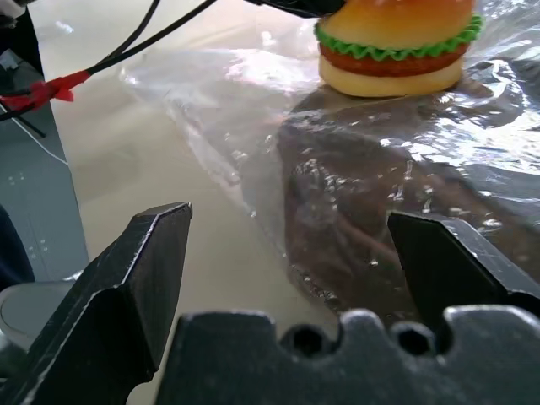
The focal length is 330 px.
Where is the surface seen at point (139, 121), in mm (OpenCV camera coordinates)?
(-97, -64, 255)

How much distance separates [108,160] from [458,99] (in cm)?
21.9

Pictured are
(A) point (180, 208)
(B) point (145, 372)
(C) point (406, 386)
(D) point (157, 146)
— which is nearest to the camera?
(C) point (406, 386)

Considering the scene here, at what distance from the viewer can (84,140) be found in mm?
255

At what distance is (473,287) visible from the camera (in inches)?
2.56

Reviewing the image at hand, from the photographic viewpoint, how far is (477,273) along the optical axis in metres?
0.064

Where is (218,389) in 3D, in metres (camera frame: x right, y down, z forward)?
(-0.006, 0.024, 0.042)

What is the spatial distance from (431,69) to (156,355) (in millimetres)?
177

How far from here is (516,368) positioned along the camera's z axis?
4.4 centimetres

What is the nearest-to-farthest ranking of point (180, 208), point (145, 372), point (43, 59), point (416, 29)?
point (145, 372) → point (180, 208) → point (416, 29) → point (43, 59)

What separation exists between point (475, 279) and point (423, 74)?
0.457 feet

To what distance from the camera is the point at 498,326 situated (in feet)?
0.166

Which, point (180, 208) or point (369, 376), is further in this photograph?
point (180, 208)

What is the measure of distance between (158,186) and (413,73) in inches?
6.28

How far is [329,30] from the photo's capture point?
0.594 feet

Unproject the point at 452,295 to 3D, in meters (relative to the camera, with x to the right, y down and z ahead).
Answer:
(0.041, 0.020, 0.071)

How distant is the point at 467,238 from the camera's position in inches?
2.76

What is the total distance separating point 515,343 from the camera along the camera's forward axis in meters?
0.048

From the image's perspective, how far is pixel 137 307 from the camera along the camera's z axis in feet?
0.197

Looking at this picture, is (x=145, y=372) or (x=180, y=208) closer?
(x=145, y=372)

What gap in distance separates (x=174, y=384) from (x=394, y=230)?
74mm

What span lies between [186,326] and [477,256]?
0.057 metres

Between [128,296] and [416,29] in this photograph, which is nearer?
[128,296]
